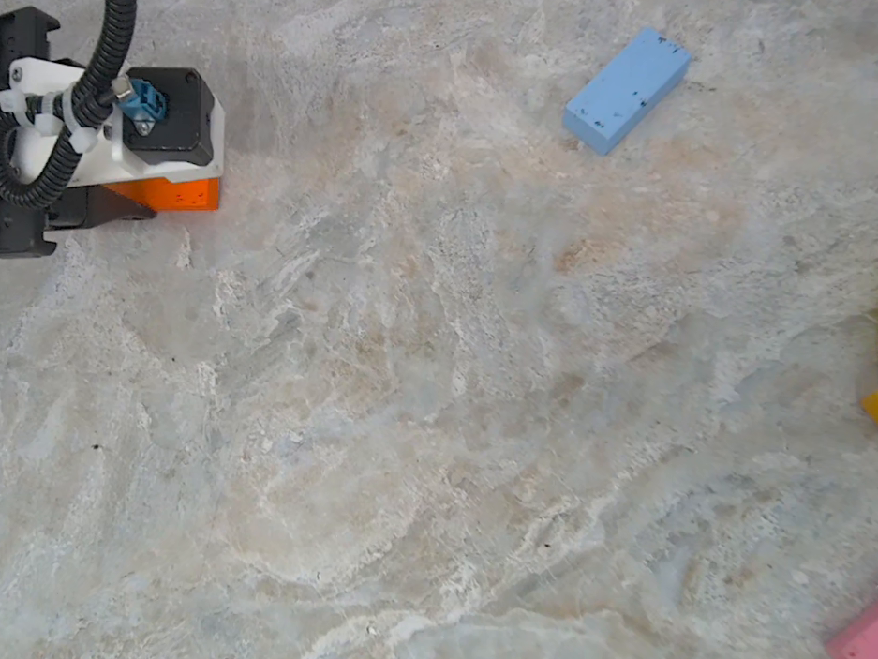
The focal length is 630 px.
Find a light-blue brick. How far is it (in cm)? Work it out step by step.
Position in the image: (642, 74)
Endpoints: (579, 137), (673, 42)
Size in the image = sqrt((673 - 579)^2 + (137 - 42)^2) = 134 px
Real size ≈ 6.8 cm
Depth = focal length * real size / size in the image = 630 * 6.8 / 134 = 32.0 cm
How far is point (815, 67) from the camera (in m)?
0.324
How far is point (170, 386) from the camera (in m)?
0.347
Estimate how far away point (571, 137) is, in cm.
34.1
